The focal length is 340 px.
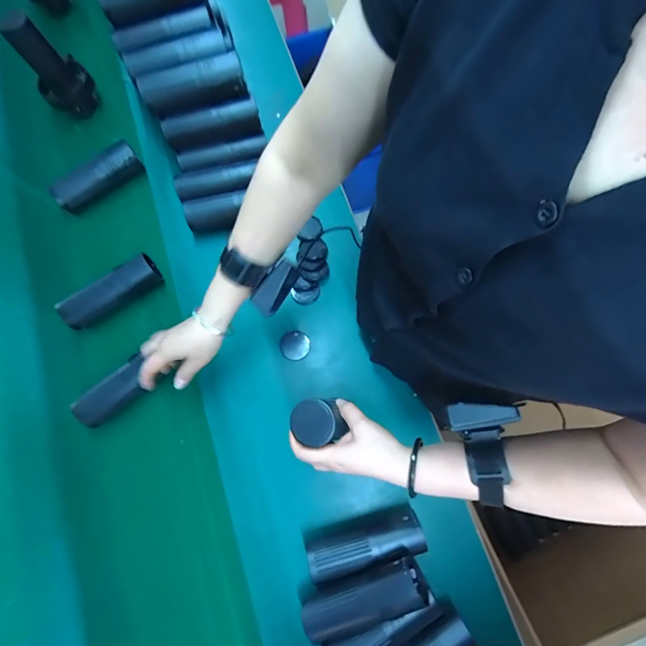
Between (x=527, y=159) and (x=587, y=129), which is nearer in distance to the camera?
(x=587, y=129)

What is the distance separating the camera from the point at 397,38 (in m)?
0.212

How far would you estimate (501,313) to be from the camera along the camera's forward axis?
0.209 metres

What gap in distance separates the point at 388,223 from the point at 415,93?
0.090 metres

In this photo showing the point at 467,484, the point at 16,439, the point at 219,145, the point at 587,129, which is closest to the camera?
the point at 587,129

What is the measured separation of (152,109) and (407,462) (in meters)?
0.659

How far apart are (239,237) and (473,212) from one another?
0.890 feet

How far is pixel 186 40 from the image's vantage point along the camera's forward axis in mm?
554

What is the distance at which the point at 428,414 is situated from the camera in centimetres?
63.2

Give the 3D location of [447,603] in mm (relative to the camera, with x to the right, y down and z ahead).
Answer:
(176, 396, 481)

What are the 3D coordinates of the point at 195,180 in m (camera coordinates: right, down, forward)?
(-0.223, -0.249, 0.597)

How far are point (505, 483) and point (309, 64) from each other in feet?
4.701

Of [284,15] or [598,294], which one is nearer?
[598,294]

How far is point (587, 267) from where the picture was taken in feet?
0.550

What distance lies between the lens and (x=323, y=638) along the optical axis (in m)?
0.443

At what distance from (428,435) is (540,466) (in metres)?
0.319

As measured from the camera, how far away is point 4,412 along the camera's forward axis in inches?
55.76

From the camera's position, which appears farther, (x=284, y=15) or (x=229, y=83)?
(x=284, y=15)

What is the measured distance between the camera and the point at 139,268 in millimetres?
573

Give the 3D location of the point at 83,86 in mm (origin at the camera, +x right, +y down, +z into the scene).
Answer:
(-487, -480, 694)

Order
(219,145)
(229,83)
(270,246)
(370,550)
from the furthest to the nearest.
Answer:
(219,145) > (229,83) > (370,550) > (270,246)

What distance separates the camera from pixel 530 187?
0.590ft

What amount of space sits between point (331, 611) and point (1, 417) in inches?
64.68
